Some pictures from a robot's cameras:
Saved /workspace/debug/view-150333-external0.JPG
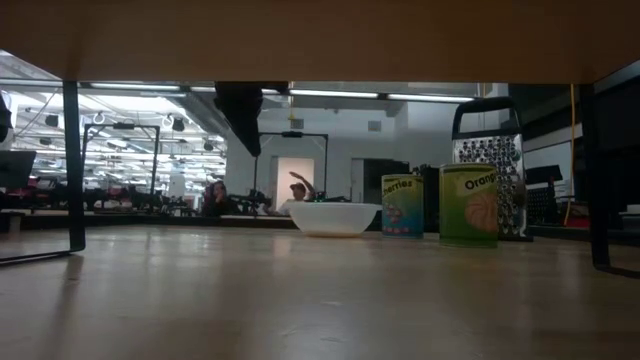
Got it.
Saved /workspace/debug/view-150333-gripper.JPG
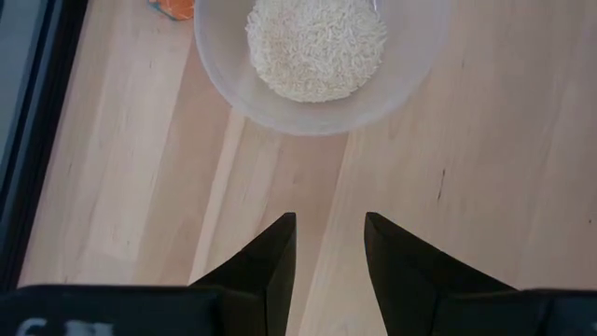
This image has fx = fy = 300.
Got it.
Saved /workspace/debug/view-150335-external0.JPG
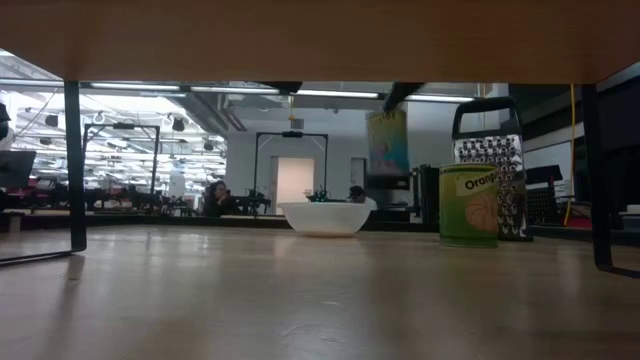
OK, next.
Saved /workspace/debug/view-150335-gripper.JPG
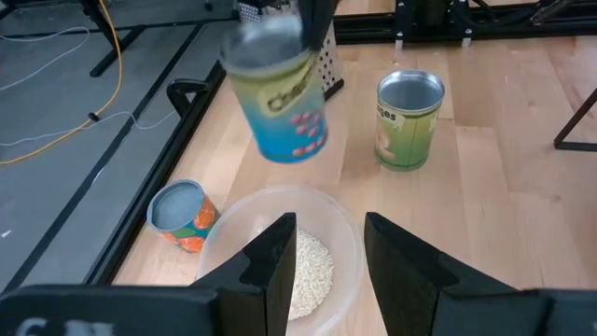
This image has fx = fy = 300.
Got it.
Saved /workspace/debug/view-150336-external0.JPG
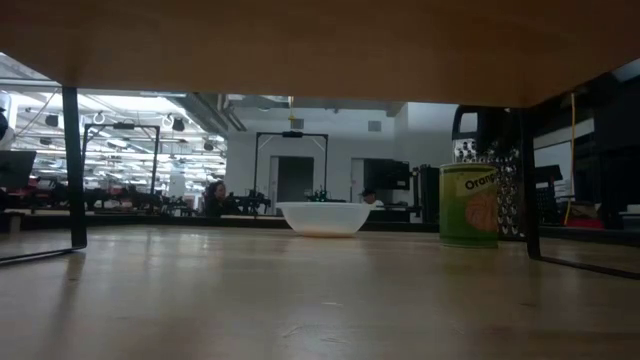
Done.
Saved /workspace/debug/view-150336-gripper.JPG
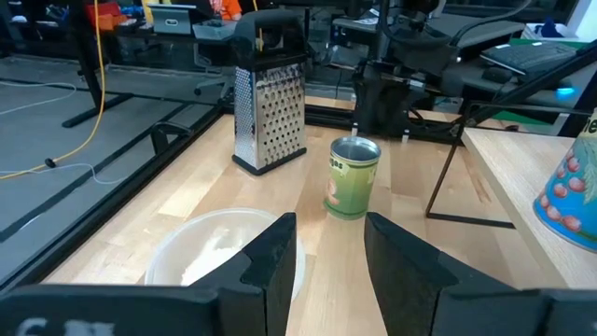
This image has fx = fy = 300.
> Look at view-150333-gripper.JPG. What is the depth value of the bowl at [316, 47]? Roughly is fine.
22 cm.
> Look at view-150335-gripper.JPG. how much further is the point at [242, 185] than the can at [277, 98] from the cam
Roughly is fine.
19 cm.
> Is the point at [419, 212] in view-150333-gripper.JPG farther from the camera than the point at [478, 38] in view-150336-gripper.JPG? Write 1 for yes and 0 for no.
0
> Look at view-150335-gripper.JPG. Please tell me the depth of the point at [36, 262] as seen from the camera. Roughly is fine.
143 cm.
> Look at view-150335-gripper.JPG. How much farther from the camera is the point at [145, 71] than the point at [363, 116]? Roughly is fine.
192 cm.
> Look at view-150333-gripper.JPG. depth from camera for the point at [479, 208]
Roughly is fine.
22 cm.
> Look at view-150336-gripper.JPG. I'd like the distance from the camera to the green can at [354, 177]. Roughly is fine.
39 cm.
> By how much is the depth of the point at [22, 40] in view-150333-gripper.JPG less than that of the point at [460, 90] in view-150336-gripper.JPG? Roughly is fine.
17 cm.
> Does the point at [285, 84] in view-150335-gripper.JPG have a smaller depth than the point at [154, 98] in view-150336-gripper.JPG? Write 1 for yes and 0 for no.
1
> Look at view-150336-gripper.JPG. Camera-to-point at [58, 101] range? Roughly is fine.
287 cm.
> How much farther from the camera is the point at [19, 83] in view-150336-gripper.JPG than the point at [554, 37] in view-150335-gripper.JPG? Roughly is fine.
272 cm.
